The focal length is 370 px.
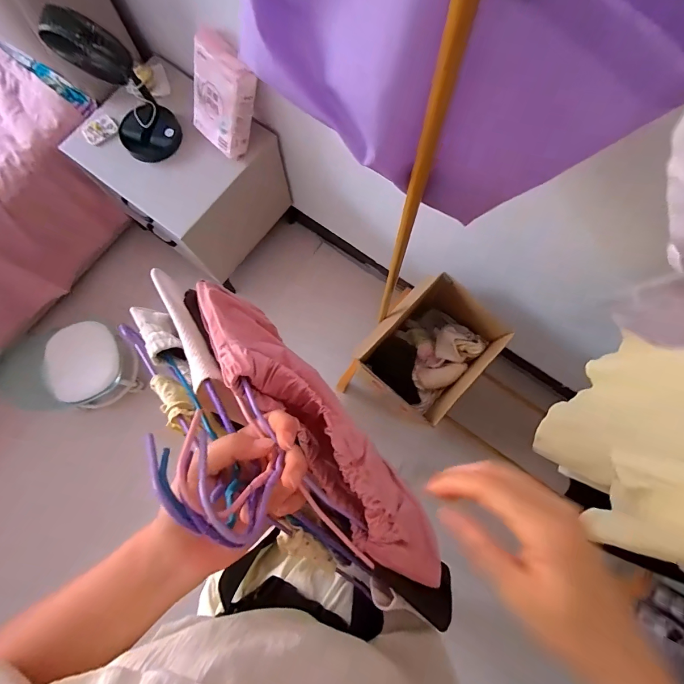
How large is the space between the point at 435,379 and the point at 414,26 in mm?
853

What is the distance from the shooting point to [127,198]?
41.47 inches

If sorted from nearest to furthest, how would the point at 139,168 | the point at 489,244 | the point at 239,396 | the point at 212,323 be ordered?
the point at 239,396
the point at 212,323
the point at 489,244
the point at 139,168

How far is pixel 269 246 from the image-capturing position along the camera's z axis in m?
1.451

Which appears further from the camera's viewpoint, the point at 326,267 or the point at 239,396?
the point at 326,267

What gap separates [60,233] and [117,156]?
41.2 centimetres

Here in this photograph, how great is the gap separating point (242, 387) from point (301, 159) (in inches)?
46.65

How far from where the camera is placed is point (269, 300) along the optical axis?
5.080 feet

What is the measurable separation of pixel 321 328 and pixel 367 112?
126.4 cm

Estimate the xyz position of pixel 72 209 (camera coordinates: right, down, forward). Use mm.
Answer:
(-883, -436, 1202)

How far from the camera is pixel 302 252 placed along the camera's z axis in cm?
150.6

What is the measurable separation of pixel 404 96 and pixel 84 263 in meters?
1.398

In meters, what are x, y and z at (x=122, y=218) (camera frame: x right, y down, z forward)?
(-0.804, -0.455, 1.344)

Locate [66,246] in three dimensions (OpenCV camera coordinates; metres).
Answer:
(-0.945, -0.327, 1.255)

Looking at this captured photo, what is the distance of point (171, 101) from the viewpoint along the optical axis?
3.448 ft

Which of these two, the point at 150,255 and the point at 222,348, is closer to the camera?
the point at 222,348

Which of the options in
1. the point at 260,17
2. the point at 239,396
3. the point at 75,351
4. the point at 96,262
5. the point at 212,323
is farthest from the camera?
the point at 96,262

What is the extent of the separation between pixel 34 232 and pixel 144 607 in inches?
52.14

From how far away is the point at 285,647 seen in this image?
0.230 meters

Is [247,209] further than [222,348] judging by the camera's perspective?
Yes

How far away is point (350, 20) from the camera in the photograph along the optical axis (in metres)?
0.343

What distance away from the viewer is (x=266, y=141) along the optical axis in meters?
1.007

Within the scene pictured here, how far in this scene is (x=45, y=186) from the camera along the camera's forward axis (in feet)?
3.585
